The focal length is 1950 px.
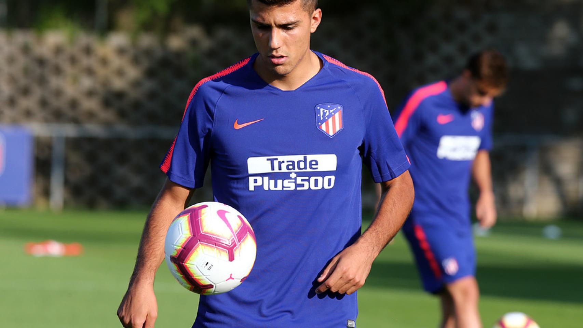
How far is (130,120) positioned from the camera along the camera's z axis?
45750 millimetres

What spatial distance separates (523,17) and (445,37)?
1.97 metres

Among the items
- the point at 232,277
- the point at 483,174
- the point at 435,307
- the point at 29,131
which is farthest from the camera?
the point at 29,131

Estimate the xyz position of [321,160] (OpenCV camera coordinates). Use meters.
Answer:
(0.12, -0.01, 7.87)

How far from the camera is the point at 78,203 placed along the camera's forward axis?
4506 cm

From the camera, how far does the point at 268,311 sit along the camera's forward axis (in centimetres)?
780

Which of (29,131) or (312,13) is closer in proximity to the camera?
(312,13)

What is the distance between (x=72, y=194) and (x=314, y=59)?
37244 mm

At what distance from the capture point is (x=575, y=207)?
44.4 metres

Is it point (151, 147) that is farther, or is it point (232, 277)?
point (151, 147)

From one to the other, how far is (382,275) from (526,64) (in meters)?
21.4

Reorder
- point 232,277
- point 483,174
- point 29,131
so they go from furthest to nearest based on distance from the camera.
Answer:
point 29,131 > point 483,174 > point 232,277

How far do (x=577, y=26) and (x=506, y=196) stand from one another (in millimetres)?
4238

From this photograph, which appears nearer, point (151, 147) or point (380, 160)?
point (380, 160)

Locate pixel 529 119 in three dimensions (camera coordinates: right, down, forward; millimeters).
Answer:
(5524, -1026, 45219)

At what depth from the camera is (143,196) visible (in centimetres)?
4522

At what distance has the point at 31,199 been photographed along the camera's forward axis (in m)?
43.7

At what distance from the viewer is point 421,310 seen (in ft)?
62.7

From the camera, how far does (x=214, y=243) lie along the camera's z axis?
24.7 ft

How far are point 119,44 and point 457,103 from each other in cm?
3089

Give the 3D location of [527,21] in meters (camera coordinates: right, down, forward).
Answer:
(5.46, -3.31, 45.22)

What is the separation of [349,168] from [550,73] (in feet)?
122

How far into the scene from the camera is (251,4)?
25.1 ft
